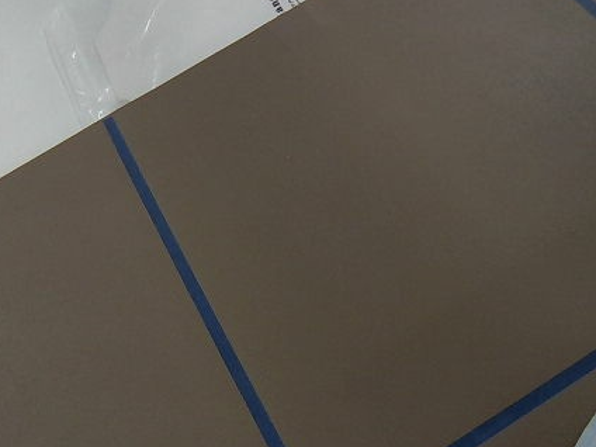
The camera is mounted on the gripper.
Estimate depth: the spot at pixel column 532, row 173. Maybe 49.1 cm.
Please give distance of the spot at pixel column 128, row 58 from the spot at pixel column 124, row 343. Roughly 39.1 cm in a straight line.
From the camera's point of view, is the spot at pixel column 227, row 151 more than 28 cm away? (yes/no) yes
